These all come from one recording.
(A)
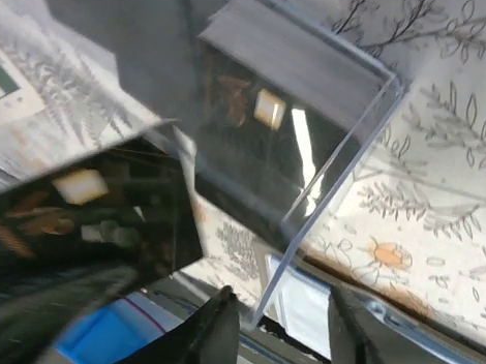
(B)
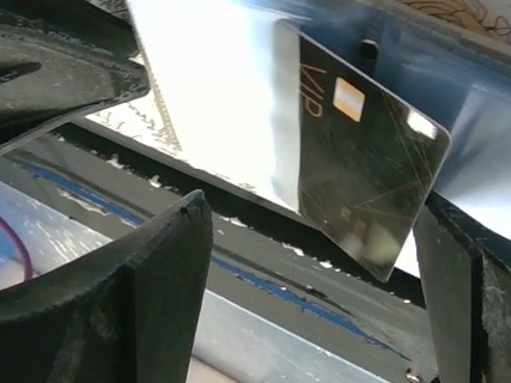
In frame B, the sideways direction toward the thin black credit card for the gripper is right.
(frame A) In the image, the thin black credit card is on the left.
